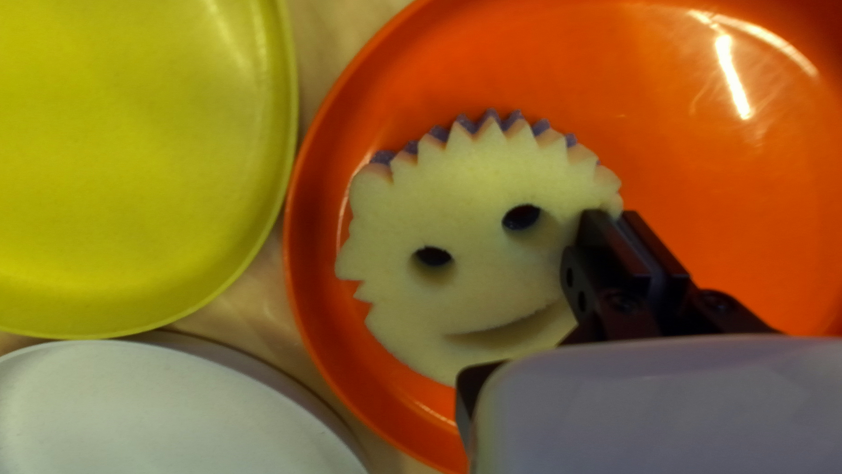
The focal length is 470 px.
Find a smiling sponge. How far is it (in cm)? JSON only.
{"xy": [469, 203], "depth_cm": 15.2}
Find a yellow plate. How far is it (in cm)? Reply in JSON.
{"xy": [150, 99], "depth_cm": 18.6}
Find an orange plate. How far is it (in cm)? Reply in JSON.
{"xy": [694, 89], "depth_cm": 17.2}
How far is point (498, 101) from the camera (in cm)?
17.8
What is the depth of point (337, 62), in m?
0.178
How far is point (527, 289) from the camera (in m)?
0.166
